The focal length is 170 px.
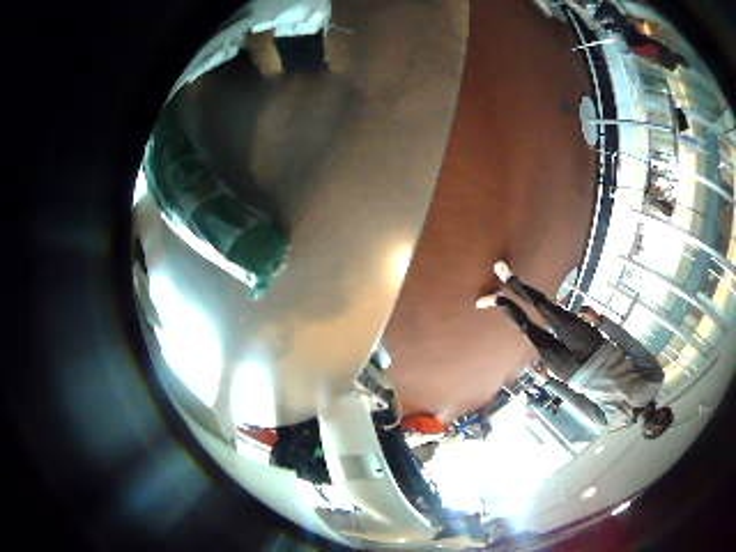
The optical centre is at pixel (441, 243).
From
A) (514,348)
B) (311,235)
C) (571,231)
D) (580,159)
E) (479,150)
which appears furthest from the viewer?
(514,348)

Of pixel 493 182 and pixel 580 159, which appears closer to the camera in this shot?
pixel 493 182

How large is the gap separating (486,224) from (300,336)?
118.0 cm

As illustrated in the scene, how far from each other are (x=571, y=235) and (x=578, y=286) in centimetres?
117.5

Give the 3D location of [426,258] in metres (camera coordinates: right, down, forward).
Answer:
(-0.095, 0.096, 1.055)

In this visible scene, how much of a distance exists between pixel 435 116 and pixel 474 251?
1.175 metres

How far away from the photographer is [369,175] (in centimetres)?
6.3

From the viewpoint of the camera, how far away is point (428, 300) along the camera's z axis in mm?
1181

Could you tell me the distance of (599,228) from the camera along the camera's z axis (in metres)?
2.035

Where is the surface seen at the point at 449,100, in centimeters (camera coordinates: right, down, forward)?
(0.3, -6.4, 6.3)

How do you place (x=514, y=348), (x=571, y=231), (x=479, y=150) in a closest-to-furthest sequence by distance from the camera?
1. (x=479, y=150)
2. (x=571, y=231)
3. (x=514, y=348)

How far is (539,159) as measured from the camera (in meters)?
1.200

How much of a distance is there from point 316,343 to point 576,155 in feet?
7.458

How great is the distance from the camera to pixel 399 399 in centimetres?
152.6

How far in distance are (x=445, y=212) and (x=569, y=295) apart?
3.010 m

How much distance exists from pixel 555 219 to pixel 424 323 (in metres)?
1.584

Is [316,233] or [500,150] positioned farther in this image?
[500,150]

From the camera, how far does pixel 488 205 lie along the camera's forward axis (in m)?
1.126

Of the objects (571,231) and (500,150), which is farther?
(571,231)

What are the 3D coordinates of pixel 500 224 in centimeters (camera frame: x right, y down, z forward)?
(42.9, -13.9, 122.9)

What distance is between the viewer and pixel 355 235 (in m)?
0.069

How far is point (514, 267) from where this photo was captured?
149.2 centimetres

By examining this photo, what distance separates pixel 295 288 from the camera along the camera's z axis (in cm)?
6.4
